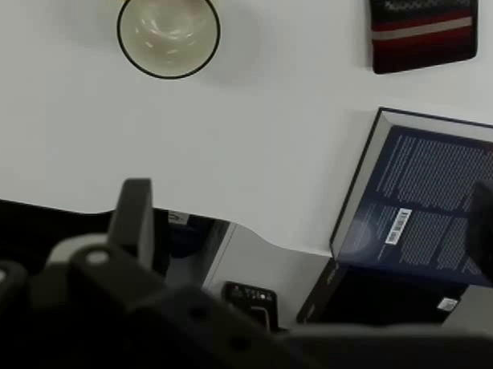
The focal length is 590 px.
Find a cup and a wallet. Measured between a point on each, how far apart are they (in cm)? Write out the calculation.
Cup: at (169, 22), depth: about 59.9 cm
Wallet: at (426, 13), depth: about 60.2 cm
Difference in the image plane: about 26.2 cm
Depth difference = 60.2 - 59.9 = 0.3 cm
Straight-line distance = sqrt(difference in the image plane^2 + depth difference^2) = sqrt(26.2^2 + 0.3^2) = 26.2 cm
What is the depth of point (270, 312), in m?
1.041
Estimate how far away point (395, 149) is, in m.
0.652
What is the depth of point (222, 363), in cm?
8.2
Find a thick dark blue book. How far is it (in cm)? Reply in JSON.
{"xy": [429, 155], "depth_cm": 65.5}
